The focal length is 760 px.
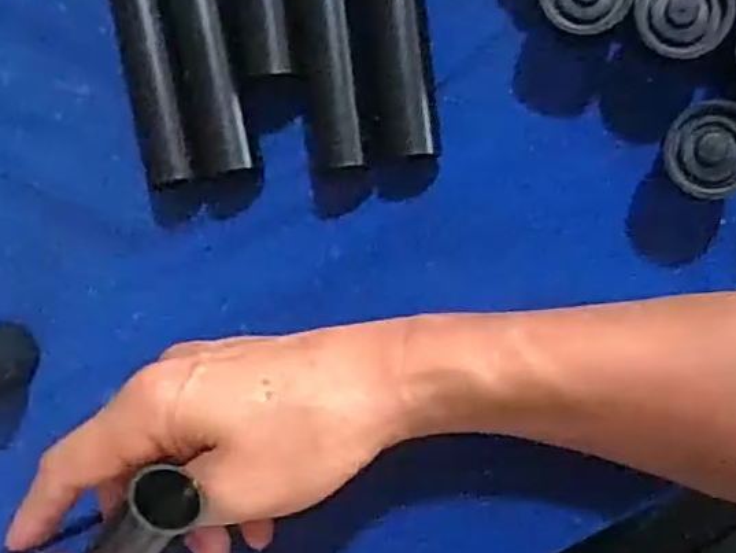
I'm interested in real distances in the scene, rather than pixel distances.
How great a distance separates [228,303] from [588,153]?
17.0 centimetres

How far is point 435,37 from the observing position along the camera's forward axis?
31.8 centimetres

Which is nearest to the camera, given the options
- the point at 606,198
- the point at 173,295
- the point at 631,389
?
the point at 631,389

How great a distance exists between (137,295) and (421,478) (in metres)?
0.151

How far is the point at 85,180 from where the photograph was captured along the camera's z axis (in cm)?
35.8

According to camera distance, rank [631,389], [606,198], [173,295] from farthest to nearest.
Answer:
[173,295] > [606,198] > [631,389]

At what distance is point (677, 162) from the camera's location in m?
0.272

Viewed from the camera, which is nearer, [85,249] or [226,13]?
[226,13]

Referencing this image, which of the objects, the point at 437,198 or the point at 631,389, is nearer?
the point at 631,389

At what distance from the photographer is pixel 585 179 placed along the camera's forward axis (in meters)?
0.309

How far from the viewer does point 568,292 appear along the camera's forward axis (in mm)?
315

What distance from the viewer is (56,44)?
35.8 cm

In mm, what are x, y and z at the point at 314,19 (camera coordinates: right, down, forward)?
(-21, -104, 316)

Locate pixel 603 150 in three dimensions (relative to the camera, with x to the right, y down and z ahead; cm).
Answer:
(9.7, -5.2, 30.7)

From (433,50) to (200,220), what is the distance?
12.5 centimetres

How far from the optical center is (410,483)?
1.113ft

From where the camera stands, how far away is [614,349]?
25.5 cm

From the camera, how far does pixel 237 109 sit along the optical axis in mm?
326

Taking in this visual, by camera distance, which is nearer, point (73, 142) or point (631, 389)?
point (631, 389)

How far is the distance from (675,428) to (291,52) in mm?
209

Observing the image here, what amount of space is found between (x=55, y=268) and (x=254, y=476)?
164 mm

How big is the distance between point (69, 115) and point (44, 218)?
0.157ft

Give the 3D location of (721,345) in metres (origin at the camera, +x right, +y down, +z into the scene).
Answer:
(0.120, 0.023, 0.249)
